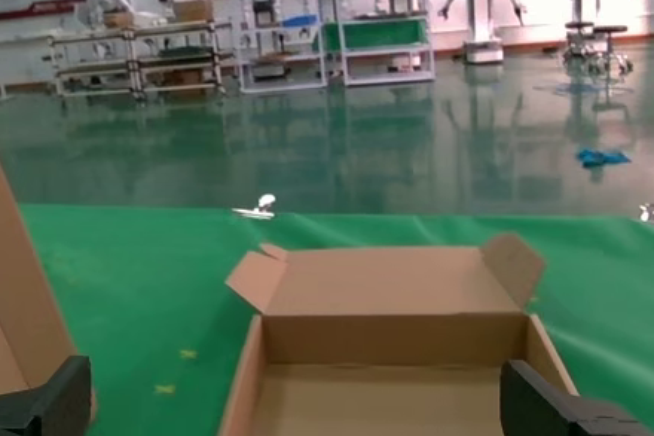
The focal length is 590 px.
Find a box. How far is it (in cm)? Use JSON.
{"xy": [378, 348], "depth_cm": 51.5}
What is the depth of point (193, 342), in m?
0.574
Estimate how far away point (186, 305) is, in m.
0.646
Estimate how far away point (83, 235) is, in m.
0.862
